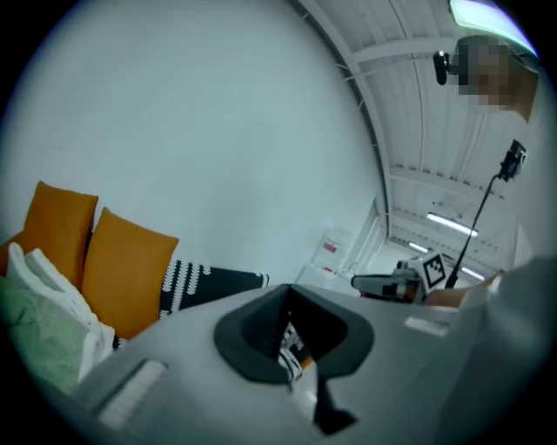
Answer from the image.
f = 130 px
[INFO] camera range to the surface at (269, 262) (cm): 118.2
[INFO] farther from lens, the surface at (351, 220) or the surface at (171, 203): surface at (351, 220)
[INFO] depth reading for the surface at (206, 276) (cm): 79.1
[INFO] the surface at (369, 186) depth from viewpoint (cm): 213.3
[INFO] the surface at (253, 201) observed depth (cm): 93.6
